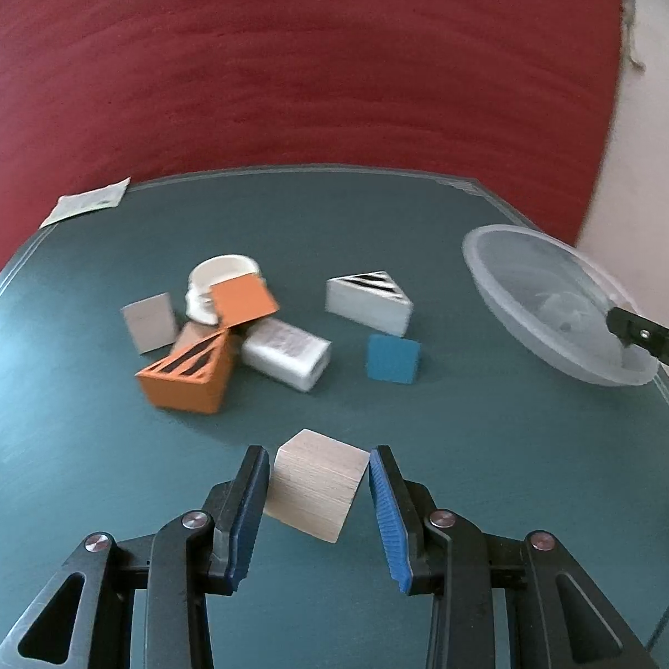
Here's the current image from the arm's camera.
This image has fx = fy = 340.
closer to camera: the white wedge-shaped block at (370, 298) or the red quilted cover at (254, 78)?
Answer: The white wedge-shaped block.
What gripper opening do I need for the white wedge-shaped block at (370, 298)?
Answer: 3.7 centimeters.
